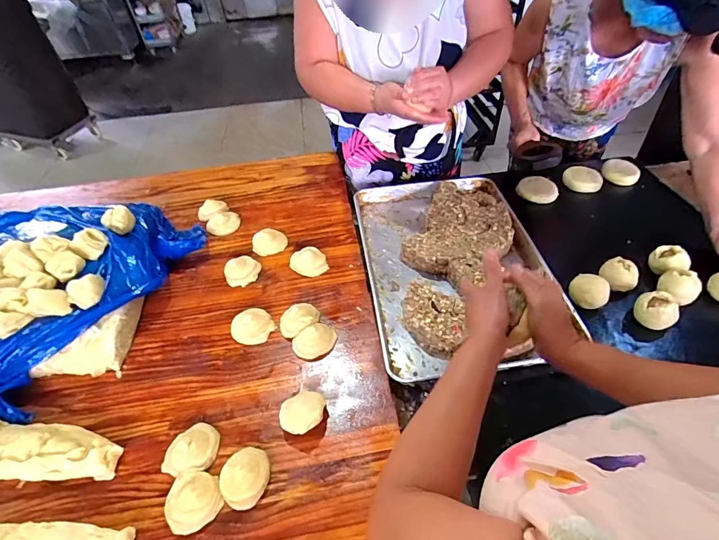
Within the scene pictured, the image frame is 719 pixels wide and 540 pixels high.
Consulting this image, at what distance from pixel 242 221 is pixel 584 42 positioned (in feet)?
3.29

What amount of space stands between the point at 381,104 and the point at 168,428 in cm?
78.2

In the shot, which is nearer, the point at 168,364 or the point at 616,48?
the point at 168,364

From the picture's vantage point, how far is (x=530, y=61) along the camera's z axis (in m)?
1.20

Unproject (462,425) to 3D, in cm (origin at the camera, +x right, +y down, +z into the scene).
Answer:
(10.4, 15.6, 37.8)

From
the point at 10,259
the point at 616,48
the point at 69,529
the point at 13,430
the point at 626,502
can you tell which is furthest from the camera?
the point at 616,48

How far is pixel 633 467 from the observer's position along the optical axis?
22.9cm

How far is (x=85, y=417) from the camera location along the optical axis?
701 millimetres

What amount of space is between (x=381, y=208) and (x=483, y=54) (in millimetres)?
477

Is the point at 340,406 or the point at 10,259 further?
the point at 10,259

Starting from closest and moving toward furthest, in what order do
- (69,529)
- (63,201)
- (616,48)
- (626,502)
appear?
(626,502) < (69,529) < (616,48) < (63,201)

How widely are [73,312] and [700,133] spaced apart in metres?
1.46

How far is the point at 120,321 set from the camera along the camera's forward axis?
0.79m

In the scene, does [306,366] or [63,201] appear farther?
[63,201]

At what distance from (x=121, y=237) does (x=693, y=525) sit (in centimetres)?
104.2

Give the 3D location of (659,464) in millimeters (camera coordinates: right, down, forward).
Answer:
(188, 122, 231)

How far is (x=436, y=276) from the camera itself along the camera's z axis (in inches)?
36.68

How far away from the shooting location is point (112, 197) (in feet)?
3.86

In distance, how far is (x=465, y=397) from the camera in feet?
1.31

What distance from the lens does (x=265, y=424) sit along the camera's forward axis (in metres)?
0.67

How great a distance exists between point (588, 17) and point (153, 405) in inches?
50.93

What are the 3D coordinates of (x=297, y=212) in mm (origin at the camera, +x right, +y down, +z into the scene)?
(-169, -157, 1071)

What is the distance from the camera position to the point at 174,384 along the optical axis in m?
0.74
